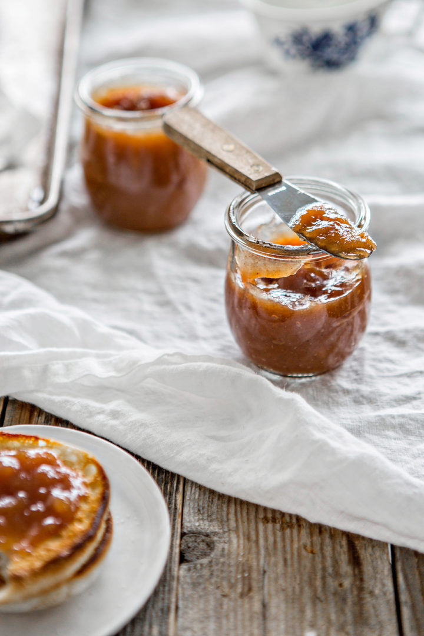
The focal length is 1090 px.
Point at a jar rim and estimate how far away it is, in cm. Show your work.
Location: (290, 248)
Endpoints: (229, 233), (365, 201)
Size in the image = sqrt((365 - 229)^2 + (233 - 201)^2) = 140 px
Real size ≈ 6.6 cm
Depth = focal length * real size / size in the image = 1090 * 6.6 / 140 = 51.4 cm
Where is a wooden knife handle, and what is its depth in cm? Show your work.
Location: (218, 148)
Endpoints: (166, 113), (277, 182)
Size in the image = sqrt((277 - 166)^2 + (182 - 113)^2) = 131 px
Real size ≈ 6.6 cm
Depth = focal length * real size / size in the image = 1090 * 6.6 / 131 = 54.9 cm
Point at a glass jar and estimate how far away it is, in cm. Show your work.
Location: (294, 287)
Endpoints: (288, 176), (307, 375)
Size in the image = sqrt((307 - 288)^2 + (375 - 176)^2) = 200 px
Real size ≈ 9.4 cm
Depth = focal length * real size / size in the image = 1090 * 9.4 / 200 = 51.2 cm
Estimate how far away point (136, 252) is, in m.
0.639
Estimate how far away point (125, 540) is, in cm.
45.3
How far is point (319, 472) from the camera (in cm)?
47.3
